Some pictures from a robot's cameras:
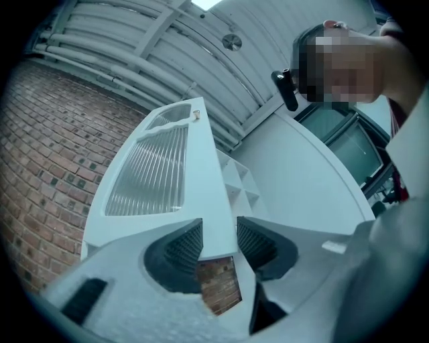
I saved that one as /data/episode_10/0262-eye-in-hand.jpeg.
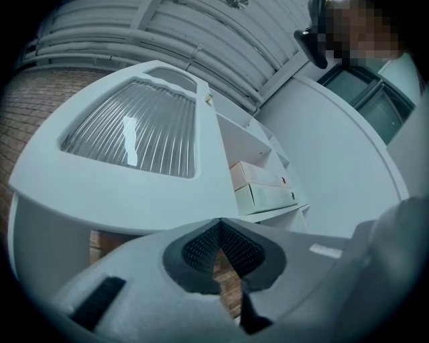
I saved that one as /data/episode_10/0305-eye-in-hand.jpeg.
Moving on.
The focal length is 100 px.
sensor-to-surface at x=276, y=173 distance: 47.4 centimetres.
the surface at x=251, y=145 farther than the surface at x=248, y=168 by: 22.4 centimetres.
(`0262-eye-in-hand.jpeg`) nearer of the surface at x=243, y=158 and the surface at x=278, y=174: The surface at x=278, y=174.
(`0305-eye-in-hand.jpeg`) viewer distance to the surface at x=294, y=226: 34.3 centimetres.
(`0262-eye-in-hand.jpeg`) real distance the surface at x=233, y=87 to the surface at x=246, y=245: 174.6 centimetres.
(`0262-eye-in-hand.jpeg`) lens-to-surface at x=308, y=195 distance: 76.5 centimetres.
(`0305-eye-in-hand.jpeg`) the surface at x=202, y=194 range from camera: 12.4 centimetres.
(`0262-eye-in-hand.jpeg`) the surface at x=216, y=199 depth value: 11.5 centimetres.
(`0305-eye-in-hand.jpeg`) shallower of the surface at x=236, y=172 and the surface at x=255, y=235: The surface at x=255, y=235.
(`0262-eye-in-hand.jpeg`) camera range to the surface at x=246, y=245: 7.6 centimetres.
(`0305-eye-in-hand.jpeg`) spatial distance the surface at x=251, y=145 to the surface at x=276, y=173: 19.2 centimetres.
